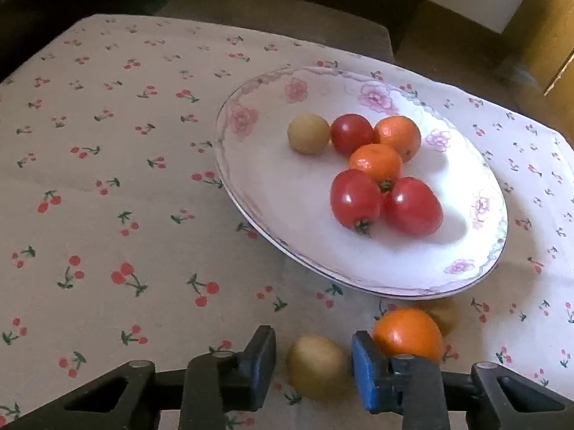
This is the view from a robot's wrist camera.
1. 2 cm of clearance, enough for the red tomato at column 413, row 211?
no
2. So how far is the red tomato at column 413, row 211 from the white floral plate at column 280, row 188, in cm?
The distance is about 8 cm.
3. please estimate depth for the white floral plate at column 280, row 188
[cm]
The camera is 22 cm from the white floral plate at column 280, row 188.
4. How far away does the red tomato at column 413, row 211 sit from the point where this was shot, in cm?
The red tomato at column 413, row 211 sits about 21 cm away.
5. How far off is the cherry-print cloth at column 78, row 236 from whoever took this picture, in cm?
Its depth is about 17 cm.
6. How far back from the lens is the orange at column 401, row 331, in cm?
It's about 16 cm away.
